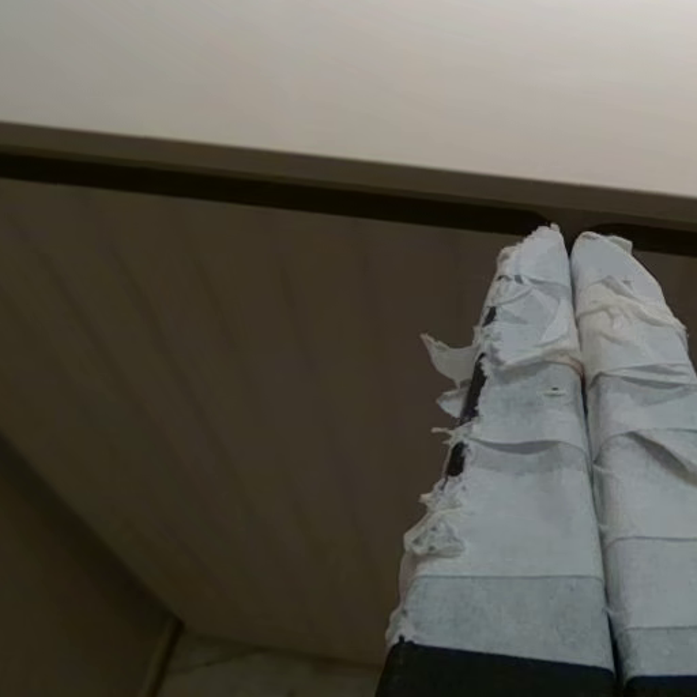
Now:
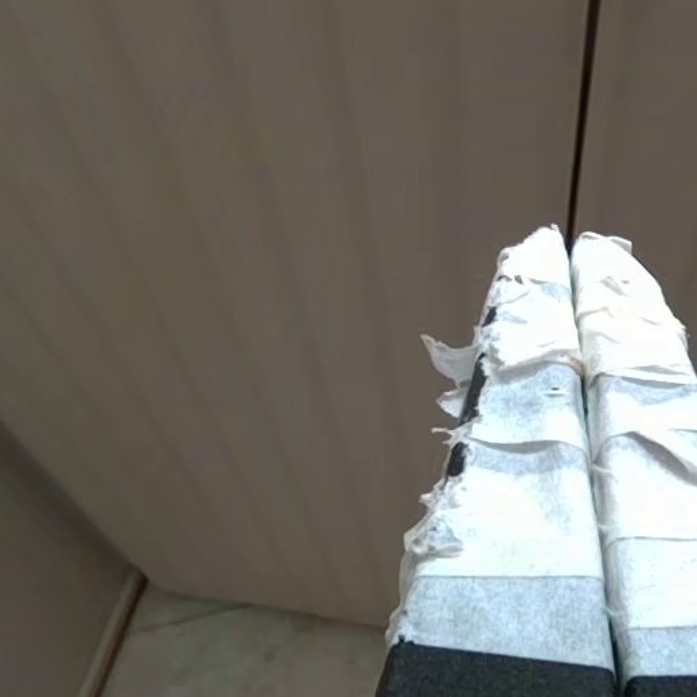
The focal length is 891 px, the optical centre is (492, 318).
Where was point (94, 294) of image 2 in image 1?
[169, 429]
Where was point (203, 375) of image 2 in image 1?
[252, 483]
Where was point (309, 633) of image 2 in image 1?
[327, 672]
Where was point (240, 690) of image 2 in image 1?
out of view
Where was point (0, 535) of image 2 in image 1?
[65, 597]
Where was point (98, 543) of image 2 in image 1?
[142, 595]
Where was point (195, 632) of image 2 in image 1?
[225, 671]
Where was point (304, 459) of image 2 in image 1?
[331, 543]
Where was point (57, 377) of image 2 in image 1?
[128, 480]
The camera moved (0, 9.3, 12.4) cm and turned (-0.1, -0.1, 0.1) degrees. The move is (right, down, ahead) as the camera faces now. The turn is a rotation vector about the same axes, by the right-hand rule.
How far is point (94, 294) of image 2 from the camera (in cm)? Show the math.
Match in image 1: (169, 429)
Lens distortion: small
Corrected for the turn = (169, 429) rotated by (0.1, 0.1, -0.1) degrees = (171, 428)
Shift in y = 428 - 294 = 134 px
Pixels from centre = 428 - 318 = 110 px
Depth = (focal length * move down - pixels from centre * move ahead) / shift = (891 * 9.3 - 110 * 12.4) / 134 = (8286.3 - 1364) / 134 = 6922.3 / 134 = 51.7 cm
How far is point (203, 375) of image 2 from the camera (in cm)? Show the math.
Match in image 1: (252, 483)
Lens distortion: small
Corrected for the turn = (252, 483) rotated by (0.1, 0.1, -0.1) degrees = (254, 482)
Shift in y = 482 - 375 = 107 px
Pixels from centre = 482 - 318 = 164 px
Depth = (focal length * move down - pixels from centre * move ahead) / shift = (891 * 9.3 - 164 * 12.4) / 107 = (8286.3 - 2033.6) / 107 = 6252.7 / 107 = 58.4 cm
